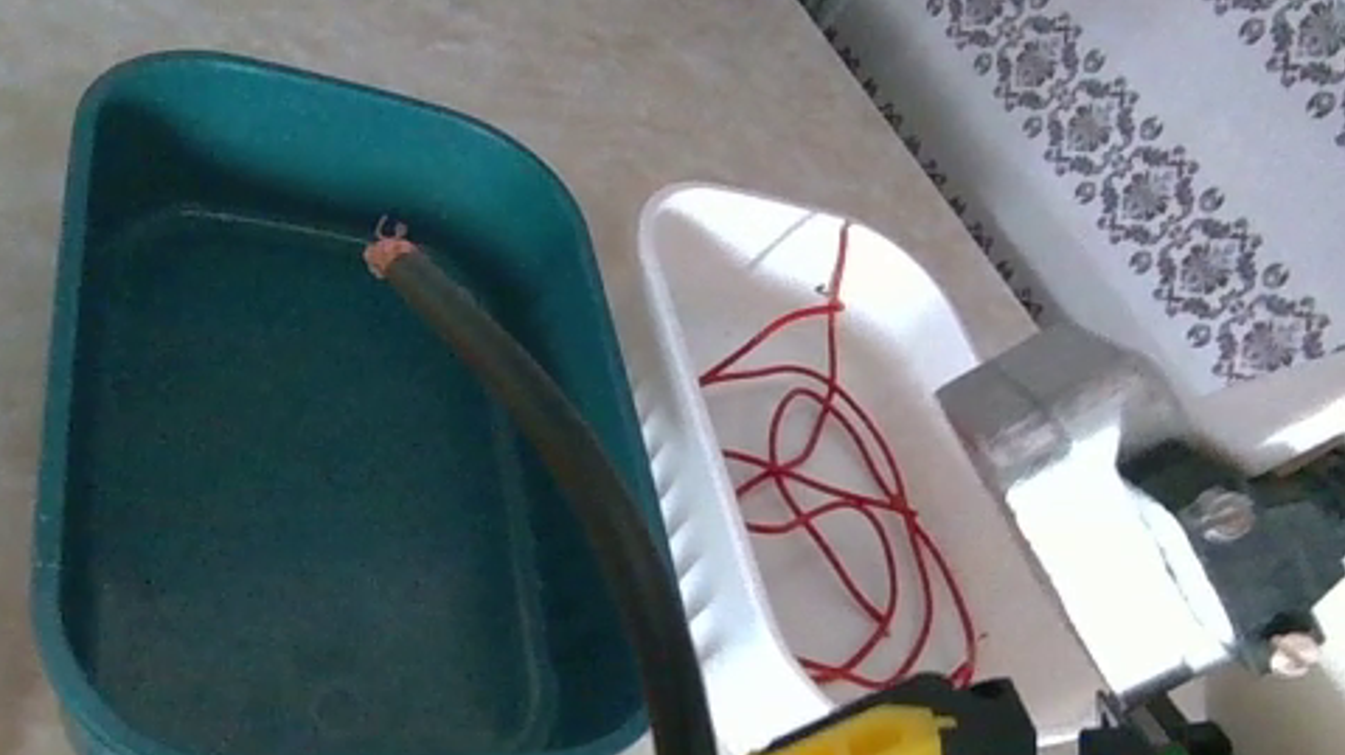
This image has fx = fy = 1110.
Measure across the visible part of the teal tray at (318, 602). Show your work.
Actual span ≈ 16.1 cm
Opposite edges: (46, 424), (650, 479)
Span in the image = sqrt((650 - 46)^2 + (479 - 424)^2) = 606 px
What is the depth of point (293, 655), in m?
0.318
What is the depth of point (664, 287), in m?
0.399
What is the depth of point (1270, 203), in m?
0.630
